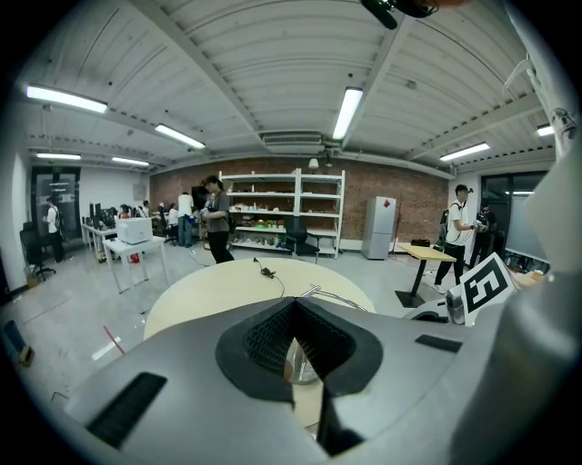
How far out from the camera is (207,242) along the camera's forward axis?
3.255 meters

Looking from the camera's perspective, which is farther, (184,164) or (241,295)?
(184,164)

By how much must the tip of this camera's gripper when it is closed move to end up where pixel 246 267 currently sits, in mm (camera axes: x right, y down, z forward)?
(-304, 182, 741)

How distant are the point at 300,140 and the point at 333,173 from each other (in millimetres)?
1220

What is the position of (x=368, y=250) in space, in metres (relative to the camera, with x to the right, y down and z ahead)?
(1.839, 0.459, 3.061)

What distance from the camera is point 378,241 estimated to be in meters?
2.937

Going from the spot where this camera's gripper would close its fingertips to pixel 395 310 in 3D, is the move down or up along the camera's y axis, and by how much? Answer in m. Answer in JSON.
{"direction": "down", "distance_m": 0.947}

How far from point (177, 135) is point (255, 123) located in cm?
151.6

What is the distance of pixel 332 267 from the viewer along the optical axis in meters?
2.618

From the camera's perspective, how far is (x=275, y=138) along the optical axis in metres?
2.632

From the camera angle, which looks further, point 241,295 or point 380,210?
point 380,210

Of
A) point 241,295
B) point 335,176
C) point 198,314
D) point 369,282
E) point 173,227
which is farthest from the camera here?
point 173,227

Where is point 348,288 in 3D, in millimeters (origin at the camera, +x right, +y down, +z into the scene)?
(303, 310, 682)

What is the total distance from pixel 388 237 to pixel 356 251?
37.70 inches

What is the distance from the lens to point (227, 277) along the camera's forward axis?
2.335 feet

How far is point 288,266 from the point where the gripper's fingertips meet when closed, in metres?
0.846

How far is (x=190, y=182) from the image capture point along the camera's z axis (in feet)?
12.399

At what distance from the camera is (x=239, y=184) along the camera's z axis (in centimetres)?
352.2

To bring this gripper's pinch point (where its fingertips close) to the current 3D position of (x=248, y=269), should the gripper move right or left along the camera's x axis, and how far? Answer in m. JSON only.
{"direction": "left", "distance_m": 0.285}

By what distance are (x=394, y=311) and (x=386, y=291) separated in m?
0.442

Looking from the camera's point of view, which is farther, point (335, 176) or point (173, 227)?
point (173, 227)

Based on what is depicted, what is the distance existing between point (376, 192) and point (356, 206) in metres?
0.683

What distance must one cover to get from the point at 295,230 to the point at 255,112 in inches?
90.86

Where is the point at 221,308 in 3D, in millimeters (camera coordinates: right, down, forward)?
(-291, 316, 483)

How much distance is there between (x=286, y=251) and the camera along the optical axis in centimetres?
339.2

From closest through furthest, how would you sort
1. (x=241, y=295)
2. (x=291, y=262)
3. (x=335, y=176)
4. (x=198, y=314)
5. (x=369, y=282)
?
(x=198, y=314)
(x=241, y=295)
(x=291, y=262)
(x=369, y=282)
(x=335, y=176)

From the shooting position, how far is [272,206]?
3516 millimetres
